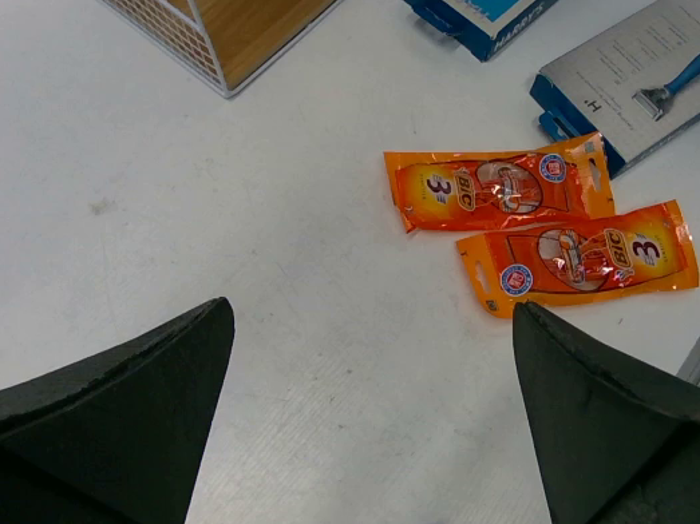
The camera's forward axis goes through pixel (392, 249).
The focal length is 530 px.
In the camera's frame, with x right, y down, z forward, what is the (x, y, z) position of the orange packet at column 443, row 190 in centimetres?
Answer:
(4.2, -4.8, 42.9)
